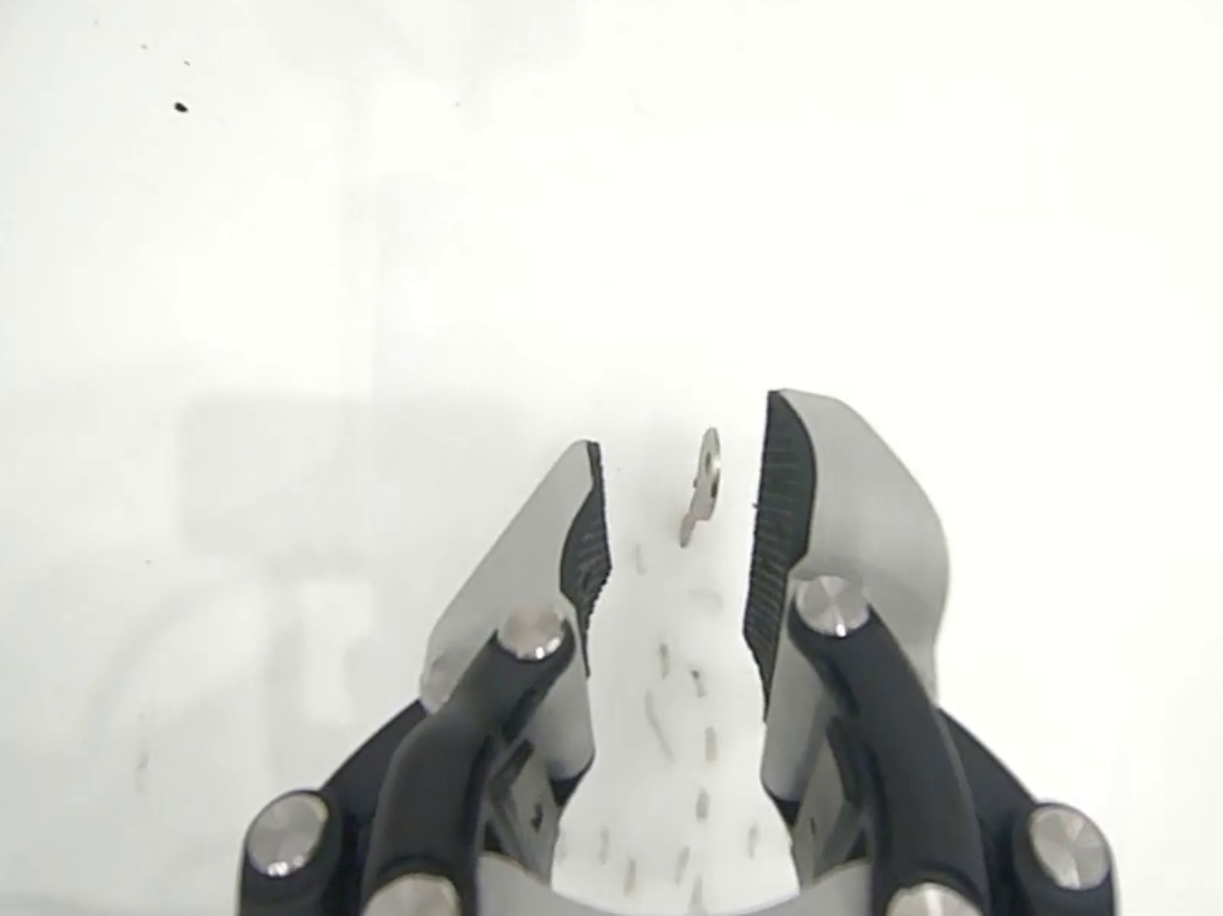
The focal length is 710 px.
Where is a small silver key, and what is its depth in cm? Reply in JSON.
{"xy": [706, 487], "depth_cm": 16.2}
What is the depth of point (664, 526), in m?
0.167
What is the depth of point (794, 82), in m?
0.173
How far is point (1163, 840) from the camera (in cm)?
19.6
